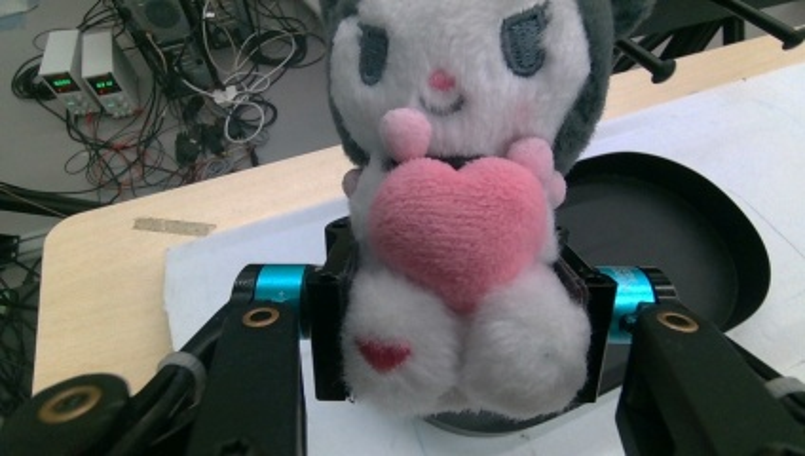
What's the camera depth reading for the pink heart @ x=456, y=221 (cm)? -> 5.2
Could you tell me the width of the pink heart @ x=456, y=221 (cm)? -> 2.2
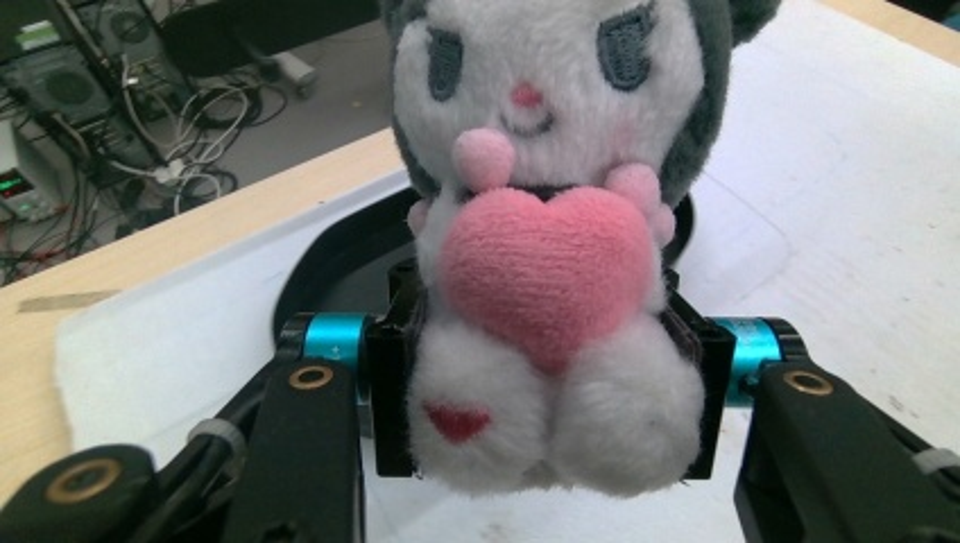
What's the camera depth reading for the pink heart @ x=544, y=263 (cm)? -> 5.2
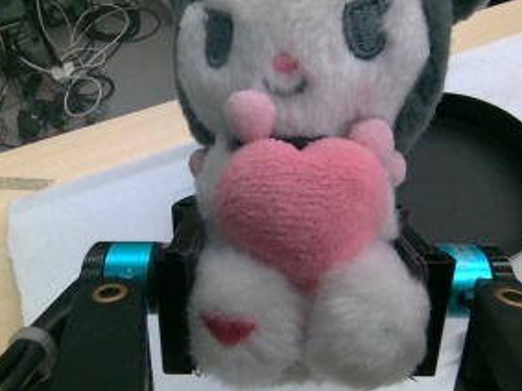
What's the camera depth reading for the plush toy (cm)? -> 5.9
